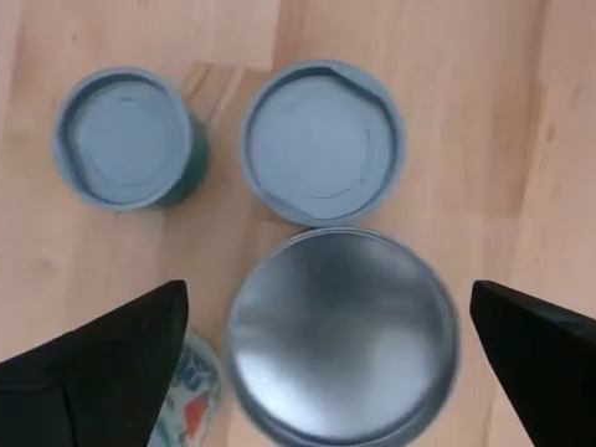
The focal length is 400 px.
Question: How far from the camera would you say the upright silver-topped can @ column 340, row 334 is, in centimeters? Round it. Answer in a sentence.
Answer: Measured from the camera, the upright silver-topped can @ column 340, row 334 is 11 cm away.

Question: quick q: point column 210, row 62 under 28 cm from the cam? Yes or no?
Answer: Yes

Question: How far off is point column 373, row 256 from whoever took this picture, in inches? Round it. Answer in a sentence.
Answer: Measured from the camera, point column 373, row 256 is 4 in away.

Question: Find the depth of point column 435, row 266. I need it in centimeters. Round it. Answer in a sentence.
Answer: Point column 435, row 266 lies at roughly 21 cm from the camera.

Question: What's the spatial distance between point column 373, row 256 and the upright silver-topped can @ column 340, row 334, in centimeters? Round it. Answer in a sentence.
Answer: As the crow flies, point column 373, row 256 to the upright silver-topped can @ column 340, row 334 is 2 cm.

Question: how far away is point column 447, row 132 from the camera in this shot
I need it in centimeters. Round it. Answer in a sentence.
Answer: From where the picture was taken, point column 447, row 132 is about 21 cm away.

